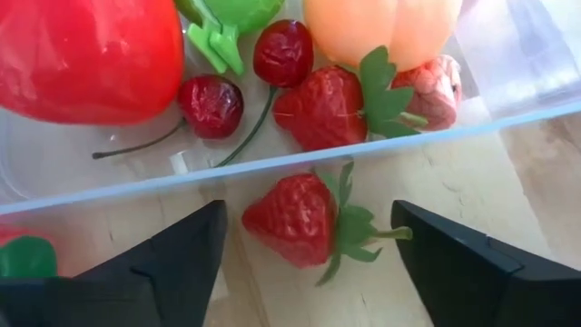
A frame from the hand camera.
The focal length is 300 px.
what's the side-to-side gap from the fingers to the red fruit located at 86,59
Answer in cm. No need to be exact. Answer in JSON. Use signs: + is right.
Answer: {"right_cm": -6}
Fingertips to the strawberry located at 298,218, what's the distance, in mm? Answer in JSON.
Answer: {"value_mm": 16}
